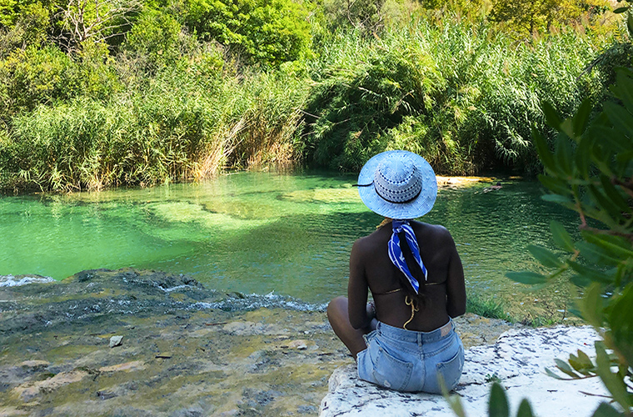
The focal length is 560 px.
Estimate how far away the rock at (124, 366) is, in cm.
285.4
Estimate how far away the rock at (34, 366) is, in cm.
287.1
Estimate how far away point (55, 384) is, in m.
2.582
